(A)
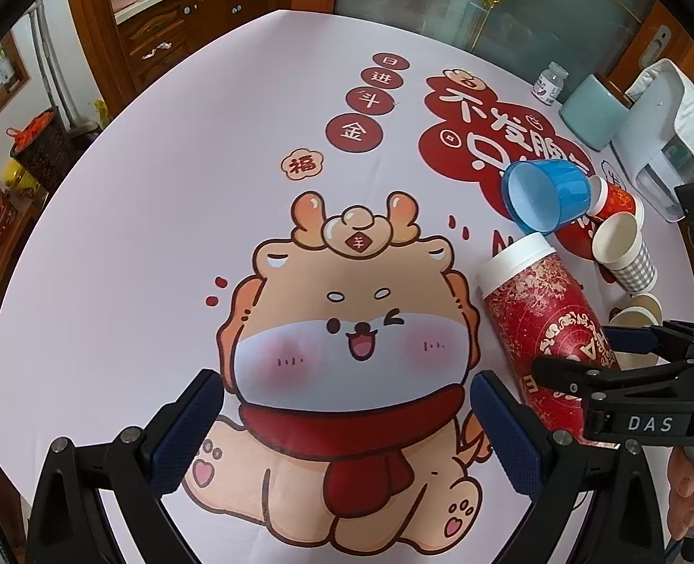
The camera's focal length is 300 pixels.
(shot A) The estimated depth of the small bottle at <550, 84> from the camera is 357 millimeters.
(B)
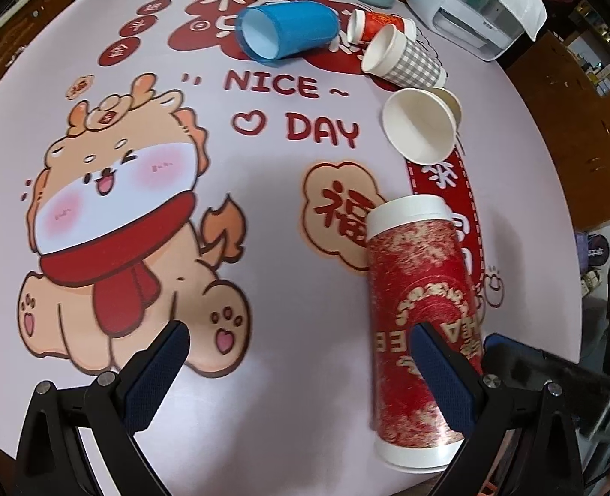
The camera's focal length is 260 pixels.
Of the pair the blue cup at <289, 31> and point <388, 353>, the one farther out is the blue cup at <289, 31>.
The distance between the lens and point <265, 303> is 174 millimeters.
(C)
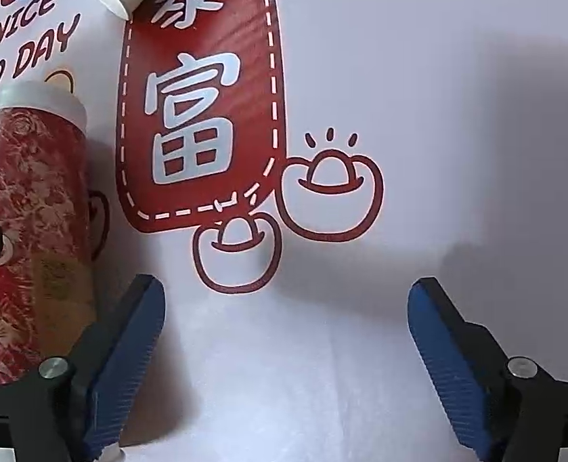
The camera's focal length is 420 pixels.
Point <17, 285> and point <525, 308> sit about 187 millimeters from each other.
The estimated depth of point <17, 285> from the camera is 131 millimeters.
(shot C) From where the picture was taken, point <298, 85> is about 177 millimeters away.
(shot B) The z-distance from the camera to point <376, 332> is 164 millimeters.
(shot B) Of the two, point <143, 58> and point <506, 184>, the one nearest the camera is point <143, 58>.
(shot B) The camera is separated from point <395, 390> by 139 millimeters.
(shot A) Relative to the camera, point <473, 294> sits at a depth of 215 millimeters.
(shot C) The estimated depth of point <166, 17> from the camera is 212 millimeters.
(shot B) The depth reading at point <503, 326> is 231 millimeters.
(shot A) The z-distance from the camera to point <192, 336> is 176 millimeters.
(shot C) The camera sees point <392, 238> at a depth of 154 millimeters.
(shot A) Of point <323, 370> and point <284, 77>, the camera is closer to point <323, 370>.
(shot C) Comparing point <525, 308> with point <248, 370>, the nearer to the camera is point <525, 308>.
